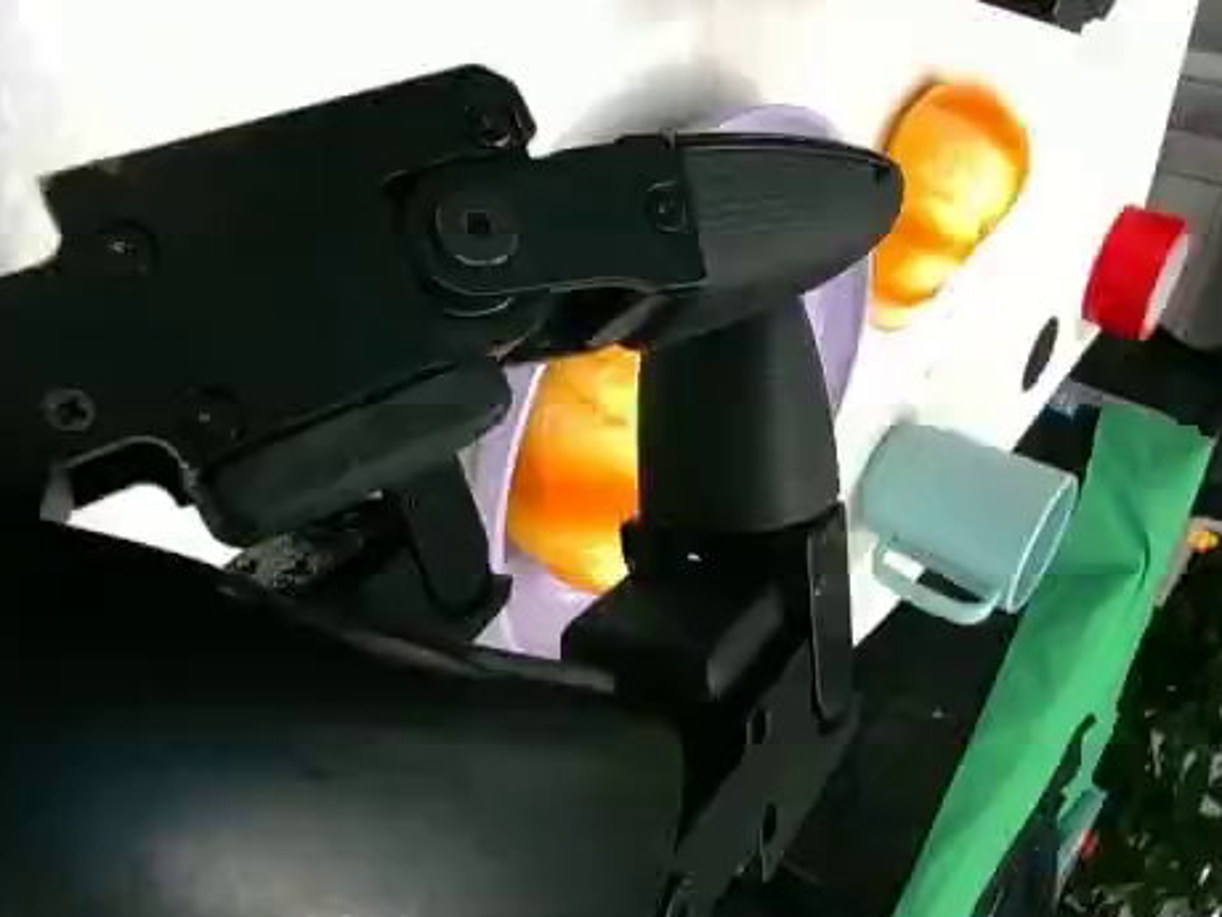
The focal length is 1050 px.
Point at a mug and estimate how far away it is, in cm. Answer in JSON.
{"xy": [965, 519], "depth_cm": 52.4}
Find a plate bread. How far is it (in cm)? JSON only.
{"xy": [572, 450], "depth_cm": 27.7}
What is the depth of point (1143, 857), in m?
4.32
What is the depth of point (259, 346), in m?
0.07
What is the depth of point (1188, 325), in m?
2.06
